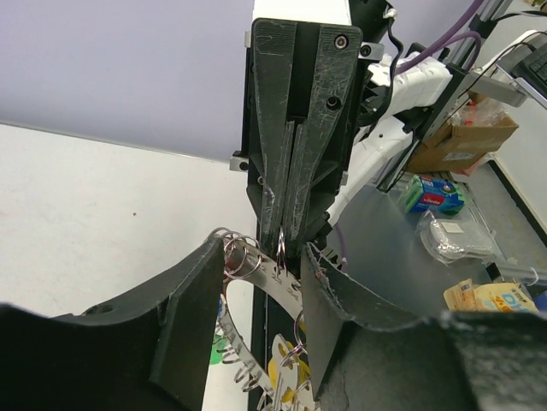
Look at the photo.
How far do you reckon pixel (452, 157) is from pixel (83, 179) (m)?
0.968
How far do you reckon pixel (536, 295) is from pixel (329, 174) (m)?
0.818
How far do you reckon pixel (102, 137) is from pixel (185, 34) (m)?
0.337
Need depth of pixel (536, 295) from the camera. (Unit: m)
0.757
From the camera's point of view, which is nearer: pixel (329, 174) or pixel (83, 179)?
pixel (329, 174)
Camera-to-pixel (452, 157) range (m)?
0.983
